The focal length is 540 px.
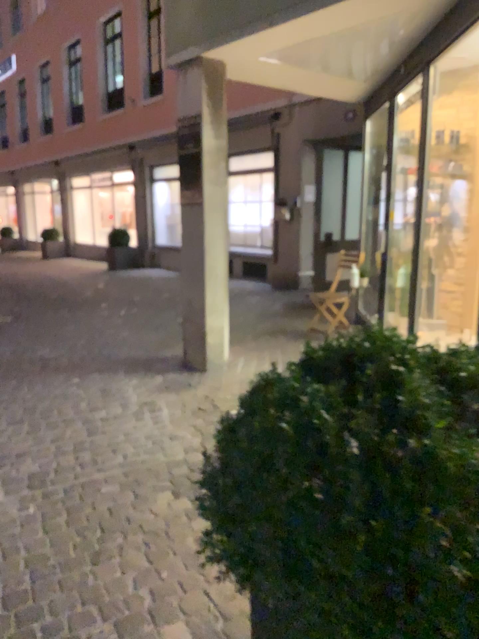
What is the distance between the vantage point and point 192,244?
4305 mm

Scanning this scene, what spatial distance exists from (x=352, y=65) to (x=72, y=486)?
141 inches

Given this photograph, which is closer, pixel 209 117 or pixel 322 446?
pixel 322 446

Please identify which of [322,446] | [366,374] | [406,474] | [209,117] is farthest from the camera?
[209,117]

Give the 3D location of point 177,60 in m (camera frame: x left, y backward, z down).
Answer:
(0.48, -4.20, -1.97)

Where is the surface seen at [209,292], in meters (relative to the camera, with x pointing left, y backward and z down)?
(0.23, -4.29, -0.16)

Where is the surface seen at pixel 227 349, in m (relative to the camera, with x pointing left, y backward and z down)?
(0.10, -4.69, 0.32)

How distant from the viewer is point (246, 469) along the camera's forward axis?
44.3 inches

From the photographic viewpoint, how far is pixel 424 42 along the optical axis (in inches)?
139

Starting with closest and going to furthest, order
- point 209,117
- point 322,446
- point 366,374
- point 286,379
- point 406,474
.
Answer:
point 406,474
point 322,446
point 366,374
point 286,379
point 209,117

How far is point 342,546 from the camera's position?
890mm

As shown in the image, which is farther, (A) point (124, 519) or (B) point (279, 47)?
(B) point (279, 47)

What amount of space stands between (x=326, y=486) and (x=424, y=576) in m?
0.20

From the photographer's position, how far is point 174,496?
245 cm

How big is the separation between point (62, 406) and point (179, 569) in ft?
6.50

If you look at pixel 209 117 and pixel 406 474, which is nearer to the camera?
pixel 406 474

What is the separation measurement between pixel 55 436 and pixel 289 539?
2.52 metres

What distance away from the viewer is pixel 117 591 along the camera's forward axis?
1.86 m

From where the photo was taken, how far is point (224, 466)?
4.01 feet

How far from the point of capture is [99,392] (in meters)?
3.92

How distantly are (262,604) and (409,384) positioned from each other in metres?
0.51

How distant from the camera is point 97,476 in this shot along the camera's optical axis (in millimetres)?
2672

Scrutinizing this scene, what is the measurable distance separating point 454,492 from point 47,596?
5.16ft
